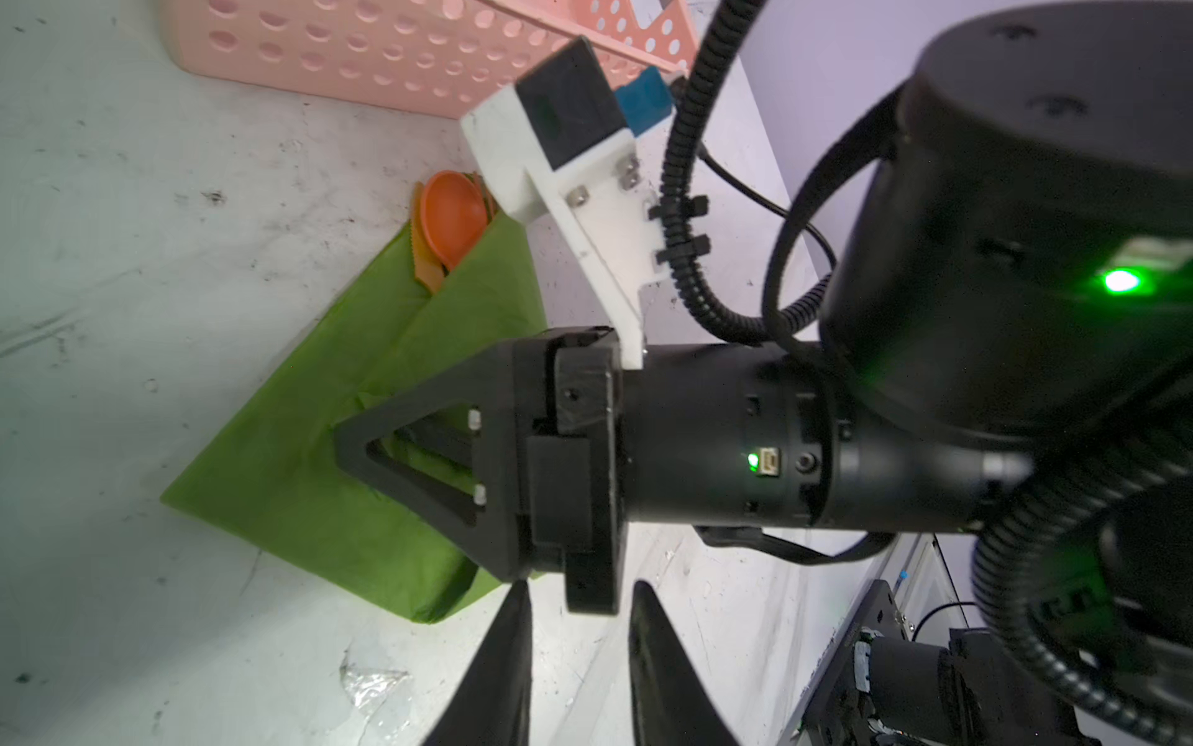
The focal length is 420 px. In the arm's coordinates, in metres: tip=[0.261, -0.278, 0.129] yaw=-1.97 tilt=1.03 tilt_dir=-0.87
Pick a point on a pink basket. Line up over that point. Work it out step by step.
Pink basket: at (416, 55)
Spot straight below the gripper: (424, 589)
Gap right in the image ~ -0.048 m
Gap up in the image ~ 0.209 m
Image right, in the arm's axes = (cos(yaw), sin(yaw)) = (cos(-1.97), sin(-1.97)) = (-0.389, -0.921)
Image up, in the arm's axes = (-sin(yaw), cos(yaw)) = (0.921, -0.389)
Move = gap right * image right + gap up * image up = -0.048 * (-0.389, -0.921) + 0.209 * (0.921, -0.389) = (0.211, -0.037) m
Target = tip + move = (0.261, -0.278) + (0.211, -0.037) = (0.472, -0.315) m
Length of the move = sqrt(0.211**2 + (-0.037)**2) = 0.214 m
Lined up before moving (within 0.02 m)? 0.214 >= 0.02, so no
